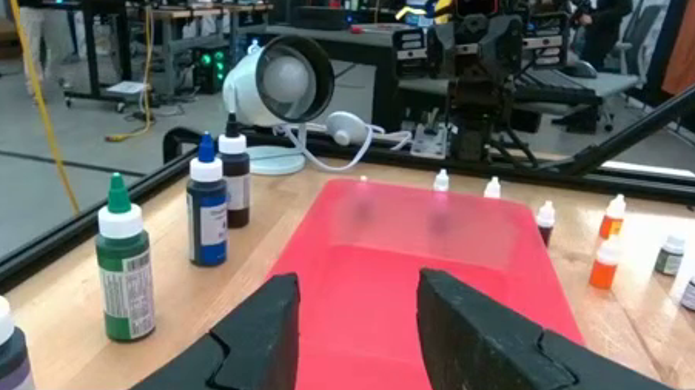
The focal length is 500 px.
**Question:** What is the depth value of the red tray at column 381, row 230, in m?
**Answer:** About 0.472 m

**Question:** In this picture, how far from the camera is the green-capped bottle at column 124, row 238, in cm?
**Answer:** About 31.9 cm

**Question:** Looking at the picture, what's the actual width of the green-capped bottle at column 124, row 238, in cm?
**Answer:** About 3.2 cm

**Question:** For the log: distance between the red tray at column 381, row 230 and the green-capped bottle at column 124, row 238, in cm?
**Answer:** About 24.2 cm

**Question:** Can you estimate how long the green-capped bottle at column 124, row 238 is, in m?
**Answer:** About 0.116 m

